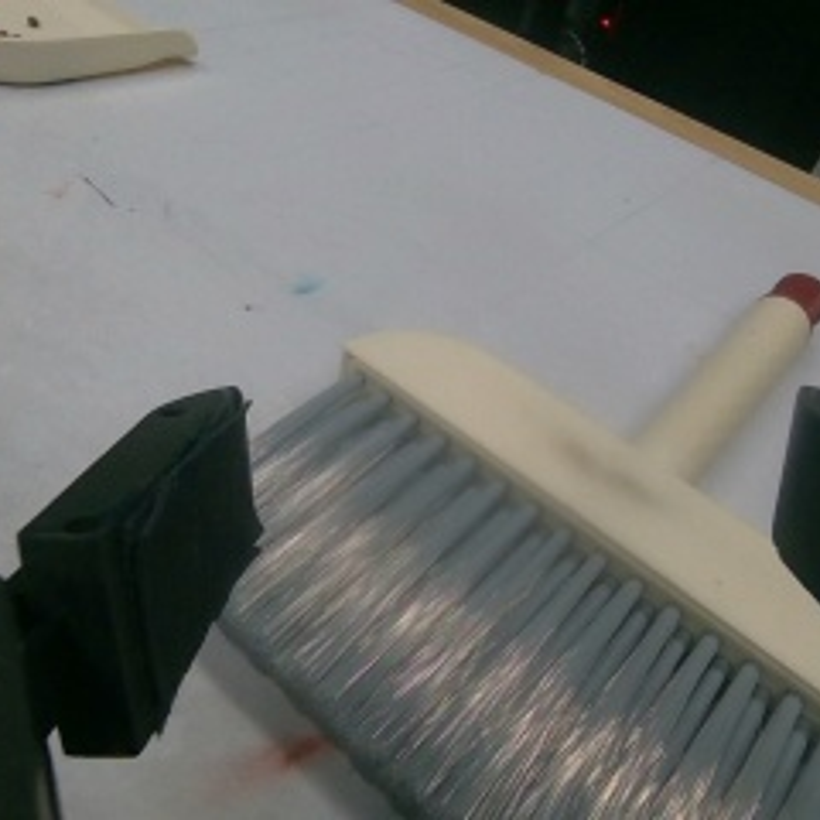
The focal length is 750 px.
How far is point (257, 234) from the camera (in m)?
0.265
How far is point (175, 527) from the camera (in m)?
0.075
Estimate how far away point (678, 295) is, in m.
0.295
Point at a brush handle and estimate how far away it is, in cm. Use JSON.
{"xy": [743, 367], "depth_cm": 23.6}
